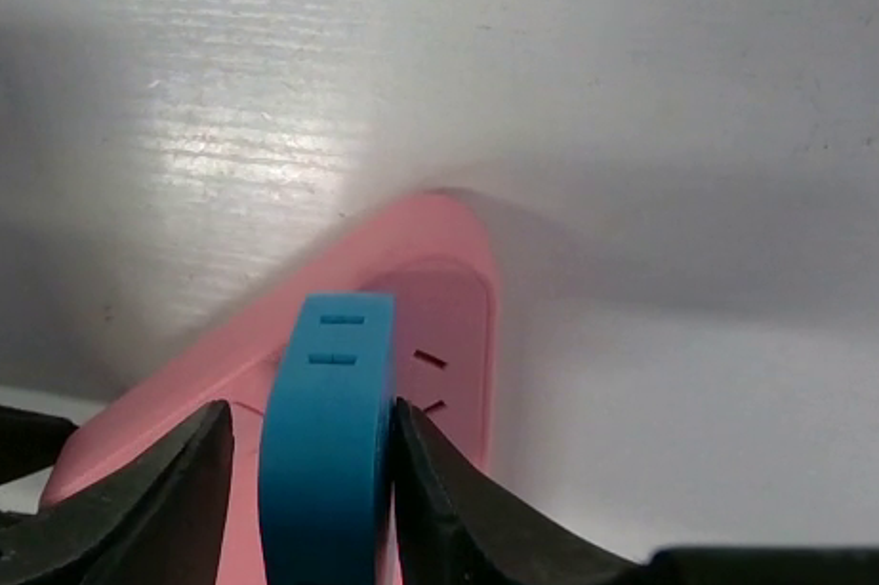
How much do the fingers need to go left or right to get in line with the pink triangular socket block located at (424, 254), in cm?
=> right 2.4 cm
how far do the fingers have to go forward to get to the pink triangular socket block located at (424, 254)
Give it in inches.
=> 1.2 in
